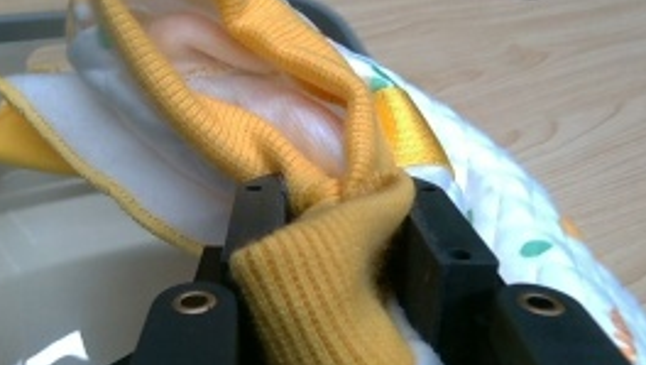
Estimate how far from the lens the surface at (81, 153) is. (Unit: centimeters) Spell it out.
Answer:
thirteen centimetres
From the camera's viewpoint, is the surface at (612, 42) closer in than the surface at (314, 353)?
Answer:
no
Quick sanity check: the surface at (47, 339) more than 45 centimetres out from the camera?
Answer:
no
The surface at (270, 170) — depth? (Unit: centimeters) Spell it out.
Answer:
twelve centimetres
